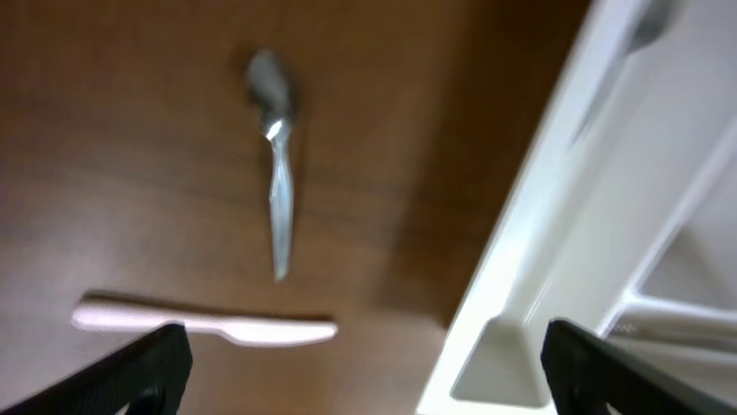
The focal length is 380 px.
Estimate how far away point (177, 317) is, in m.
0.258
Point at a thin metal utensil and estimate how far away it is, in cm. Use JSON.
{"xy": [270, 88], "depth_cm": 19.8}
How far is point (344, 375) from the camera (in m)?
0.295
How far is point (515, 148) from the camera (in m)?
0.222
